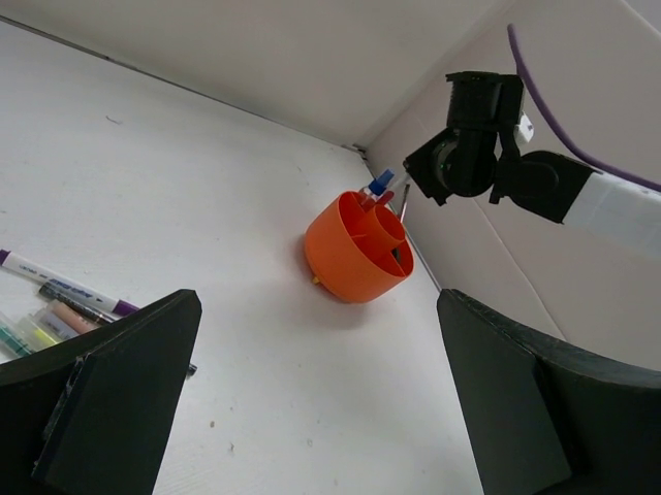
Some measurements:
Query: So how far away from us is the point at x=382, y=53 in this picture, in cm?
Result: 76.3 centimeters
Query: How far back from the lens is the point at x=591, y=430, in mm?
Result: 64 millimeters
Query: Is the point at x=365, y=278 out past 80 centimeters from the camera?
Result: no
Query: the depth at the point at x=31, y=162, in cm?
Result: 37.2 centimeters
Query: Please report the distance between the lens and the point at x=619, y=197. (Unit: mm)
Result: 356 millimeters
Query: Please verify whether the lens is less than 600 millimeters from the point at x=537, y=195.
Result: yes
